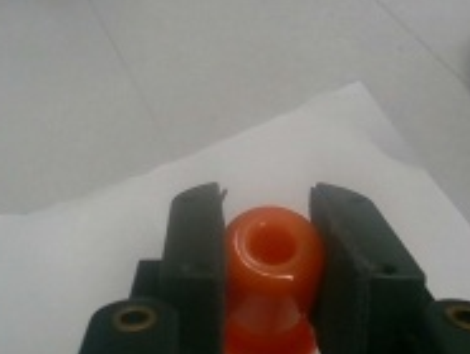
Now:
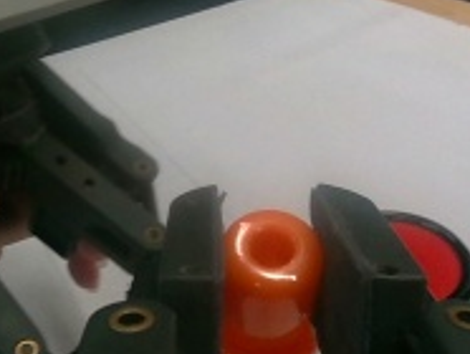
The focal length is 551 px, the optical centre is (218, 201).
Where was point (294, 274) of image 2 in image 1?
moved
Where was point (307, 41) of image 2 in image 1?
out of view
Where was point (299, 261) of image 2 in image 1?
moved
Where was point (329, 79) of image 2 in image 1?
out of view
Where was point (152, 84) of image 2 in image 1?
out of view
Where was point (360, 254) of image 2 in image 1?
on the gripper
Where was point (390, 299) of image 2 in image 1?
on the gripper
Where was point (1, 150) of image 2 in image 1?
out of view
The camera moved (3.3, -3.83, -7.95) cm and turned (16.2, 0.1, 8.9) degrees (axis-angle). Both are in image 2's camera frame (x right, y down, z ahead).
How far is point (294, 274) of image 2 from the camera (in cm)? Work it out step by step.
In image 1: it moved, so can't triangulate
Estimated depth ≈ 8.3 cm
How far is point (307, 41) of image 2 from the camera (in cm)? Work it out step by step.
In image 1: out of view, so can't triangulate
Estimated depth ≈ 47.0 cm
